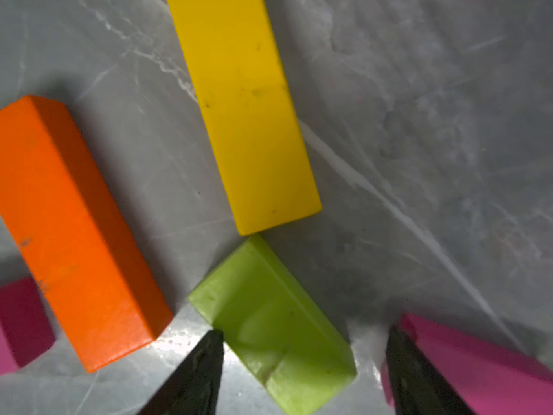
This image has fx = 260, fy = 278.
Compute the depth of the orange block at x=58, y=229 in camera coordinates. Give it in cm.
9.4
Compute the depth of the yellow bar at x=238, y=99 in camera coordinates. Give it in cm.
8.8
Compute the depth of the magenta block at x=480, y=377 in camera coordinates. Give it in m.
0.097
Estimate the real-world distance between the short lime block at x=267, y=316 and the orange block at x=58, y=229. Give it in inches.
3.1
